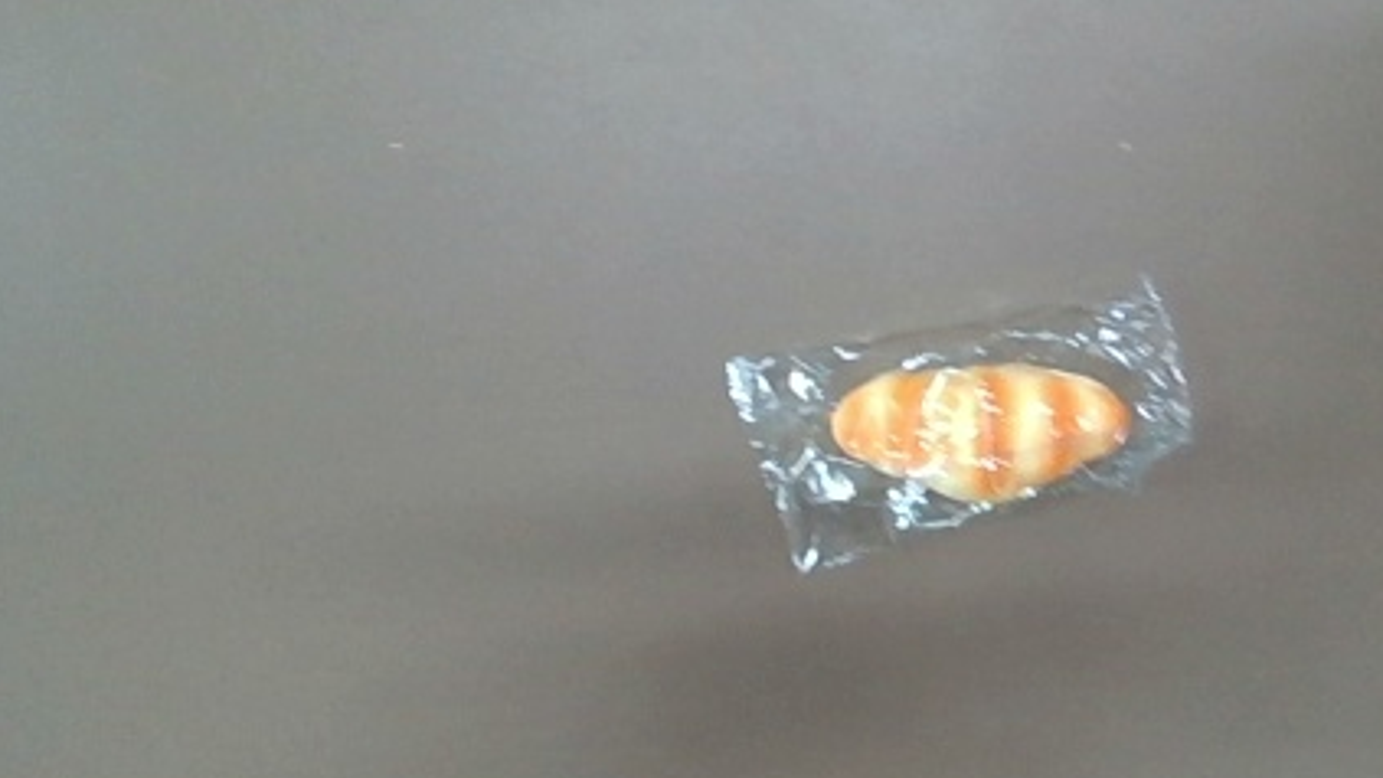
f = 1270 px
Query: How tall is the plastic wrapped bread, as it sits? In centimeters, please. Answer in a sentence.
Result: It stands 2.2 cm high.
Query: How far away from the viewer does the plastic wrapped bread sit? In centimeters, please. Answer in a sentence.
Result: I'd estimate 59.2 cm.
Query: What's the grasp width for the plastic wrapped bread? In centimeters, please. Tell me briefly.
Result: About 8.9 cm across.
